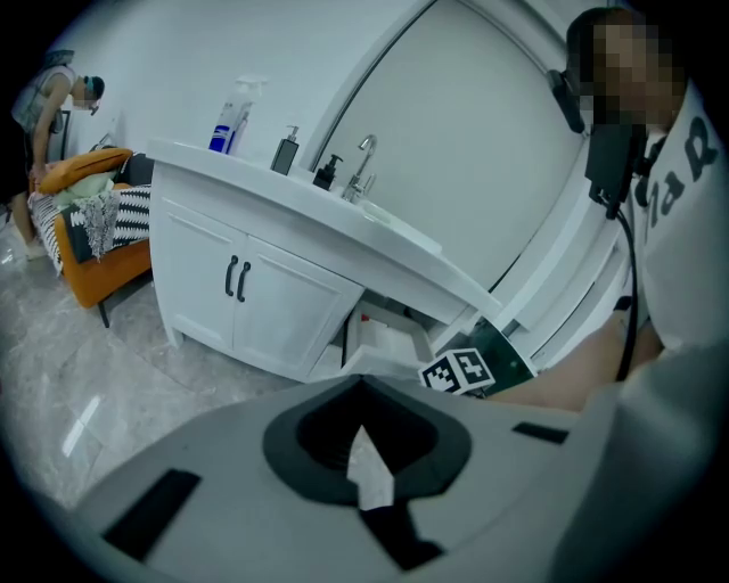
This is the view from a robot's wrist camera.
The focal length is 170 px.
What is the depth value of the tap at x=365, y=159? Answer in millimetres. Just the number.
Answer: 566
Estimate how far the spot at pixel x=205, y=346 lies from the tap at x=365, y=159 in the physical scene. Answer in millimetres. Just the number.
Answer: 1038
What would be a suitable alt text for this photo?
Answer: A fisheye view of a white vanity with a sink and mirror, with one person close by and another bending over orange furniture.
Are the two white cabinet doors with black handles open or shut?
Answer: Shut
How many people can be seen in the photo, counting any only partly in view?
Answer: There are two people.
